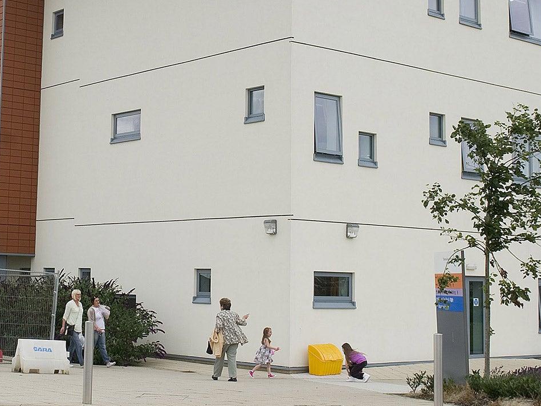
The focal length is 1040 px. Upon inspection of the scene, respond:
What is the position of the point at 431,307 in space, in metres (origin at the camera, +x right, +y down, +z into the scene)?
(3.62, 2.33, 23.64)

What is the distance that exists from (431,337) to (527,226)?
762cm

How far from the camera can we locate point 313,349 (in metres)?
20.6

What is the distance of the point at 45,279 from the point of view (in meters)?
22.8

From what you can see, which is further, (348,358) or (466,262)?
(466,262)

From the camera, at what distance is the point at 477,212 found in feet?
57.7

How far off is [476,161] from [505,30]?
31.2ft

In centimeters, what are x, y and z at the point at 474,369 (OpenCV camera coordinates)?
(415, 338, 2148)

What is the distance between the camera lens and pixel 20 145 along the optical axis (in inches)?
1113

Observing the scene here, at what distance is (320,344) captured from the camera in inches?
831

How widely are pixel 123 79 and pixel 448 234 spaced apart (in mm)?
8739

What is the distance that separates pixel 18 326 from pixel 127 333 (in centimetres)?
228

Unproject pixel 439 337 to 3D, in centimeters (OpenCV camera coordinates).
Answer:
(240, 191, 1496)

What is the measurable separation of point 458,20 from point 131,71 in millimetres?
7996

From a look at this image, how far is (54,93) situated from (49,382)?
39.7ft

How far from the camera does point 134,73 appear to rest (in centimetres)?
2533

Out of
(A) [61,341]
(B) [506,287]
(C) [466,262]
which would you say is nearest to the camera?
(B) [506,287]

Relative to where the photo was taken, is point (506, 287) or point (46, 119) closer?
point (506, 287)

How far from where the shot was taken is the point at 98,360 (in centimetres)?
2224

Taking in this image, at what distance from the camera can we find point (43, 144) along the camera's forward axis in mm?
28488

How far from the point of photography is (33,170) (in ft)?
93.6

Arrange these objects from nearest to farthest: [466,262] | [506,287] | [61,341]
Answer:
[506,287] < [61,341] < [466,262]
